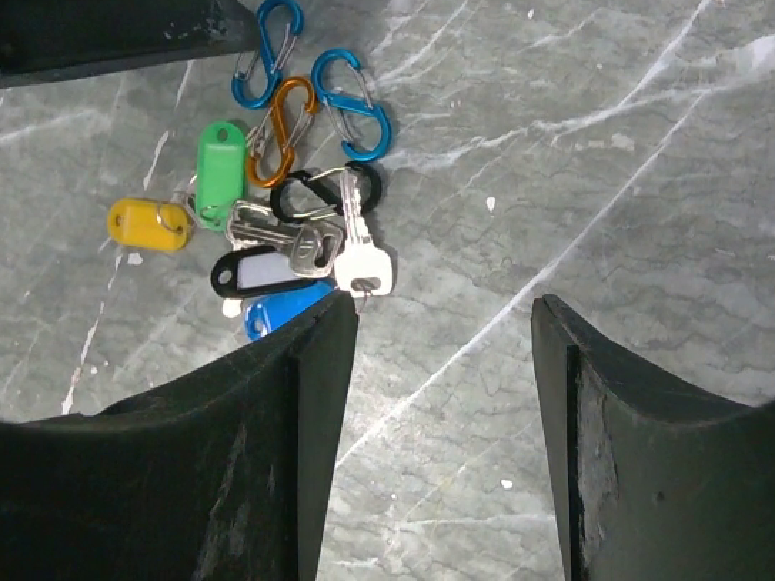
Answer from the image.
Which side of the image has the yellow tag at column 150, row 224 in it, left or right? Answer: Left
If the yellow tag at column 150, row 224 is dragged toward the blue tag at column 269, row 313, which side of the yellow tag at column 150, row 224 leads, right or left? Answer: Right
